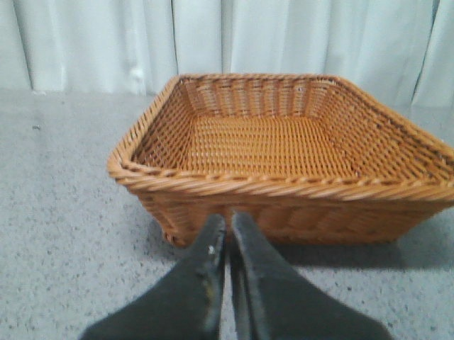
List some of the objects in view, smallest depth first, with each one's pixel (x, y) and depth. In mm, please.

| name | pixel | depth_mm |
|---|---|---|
| brown wicker basket | [313, 159] | 374 |
| white curtain | [401, 52] | 592 |

